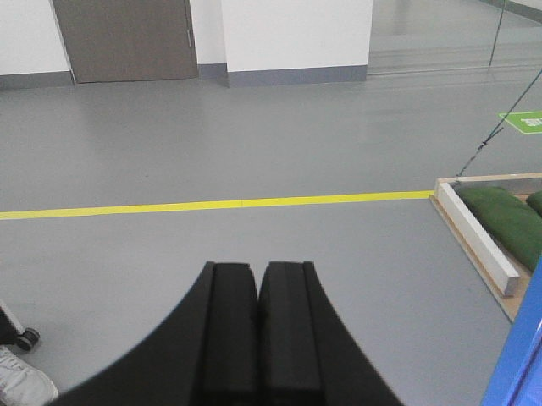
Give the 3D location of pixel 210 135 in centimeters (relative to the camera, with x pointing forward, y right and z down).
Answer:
(229.1, -27.1, -27.0)

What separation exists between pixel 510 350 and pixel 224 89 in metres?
2.596

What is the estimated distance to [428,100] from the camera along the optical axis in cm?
253.6

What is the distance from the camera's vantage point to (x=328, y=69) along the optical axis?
2.866m

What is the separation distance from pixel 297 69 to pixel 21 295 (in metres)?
2.149

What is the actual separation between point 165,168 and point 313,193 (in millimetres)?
731

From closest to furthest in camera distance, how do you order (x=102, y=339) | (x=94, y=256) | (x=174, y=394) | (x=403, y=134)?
(x=174, y=394) → (x=102, y=339) → (x=94, y=256) → (x=403, y=134)

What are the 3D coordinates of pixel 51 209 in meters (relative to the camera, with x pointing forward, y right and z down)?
(1.767, -0.871, 0.102)

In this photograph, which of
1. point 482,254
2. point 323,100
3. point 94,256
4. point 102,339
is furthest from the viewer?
point 323,100

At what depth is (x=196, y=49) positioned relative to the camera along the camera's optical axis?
303.1cm

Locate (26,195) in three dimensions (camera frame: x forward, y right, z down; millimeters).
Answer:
(1869, -1029, 47)

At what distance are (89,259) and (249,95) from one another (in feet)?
5.393

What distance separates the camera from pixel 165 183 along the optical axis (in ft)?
6.214

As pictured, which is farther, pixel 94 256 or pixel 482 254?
pixel 94 256

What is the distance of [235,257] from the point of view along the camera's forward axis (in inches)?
56.71

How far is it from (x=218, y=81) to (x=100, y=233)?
5.668ft

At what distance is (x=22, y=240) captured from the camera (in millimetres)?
1594

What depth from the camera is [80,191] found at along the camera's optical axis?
73.79 inches

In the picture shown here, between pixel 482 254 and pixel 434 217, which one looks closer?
pixel 482 254

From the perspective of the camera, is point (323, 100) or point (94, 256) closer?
point (94, 256)

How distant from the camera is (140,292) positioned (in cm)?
133.7

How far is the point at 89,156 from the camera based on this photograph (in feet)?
7.083

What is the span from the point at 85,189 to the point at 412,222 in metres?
1.391
